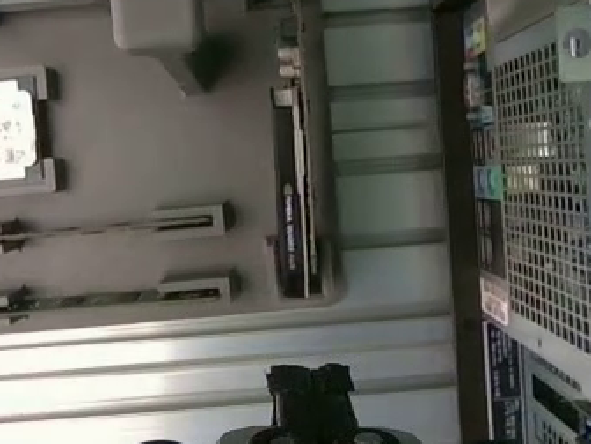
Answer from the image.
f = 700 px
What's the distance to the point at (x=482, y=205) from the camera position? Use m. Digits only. 0.349
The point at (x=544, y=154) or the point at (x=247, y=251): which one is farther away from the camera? point at (x=247, y=251)
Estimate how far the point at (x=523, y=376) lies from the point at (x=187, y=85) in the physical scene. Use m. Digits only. 0.226
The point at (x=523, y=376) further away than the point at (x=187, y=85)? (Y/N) Y
